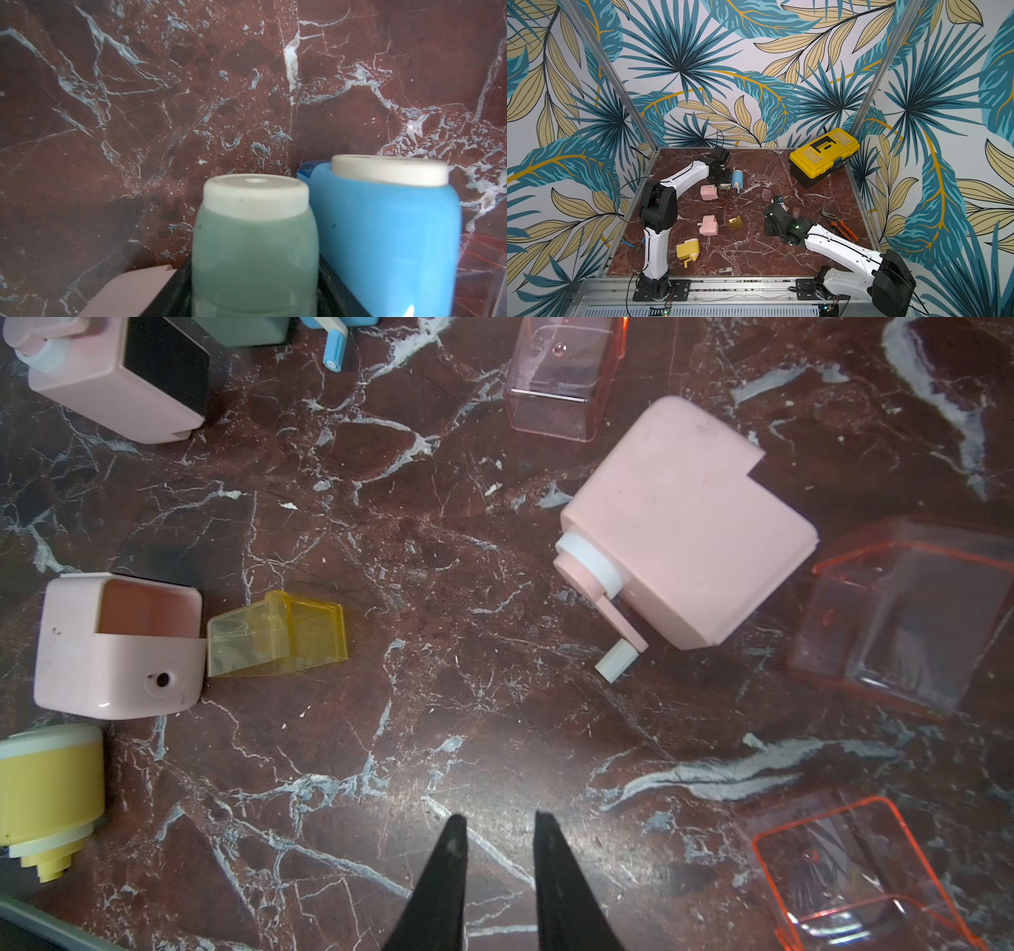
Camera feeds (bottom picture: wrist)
The left-right offset of the yellow tray at column 280, row 635 with respect to the end effector is 11.1 centimeters to the left.
The off-center distance of the pink sharpener at column 685, row 526 from the gripper centerline is 6.8 centimeters to the right.
Looking down the gripper's axis, the fingertips are behind the pink sharpener at column 685, row 526 by 7.1 centimeters.
Along the camera's viewing axis, the yellow tray at column 280, row 635 is 17.9 centimeters out.
In the gripper's frame, the pink sharpener at column 685, row 526 sits relative to its pointing line, up or down, at 6.1 centimeters up.
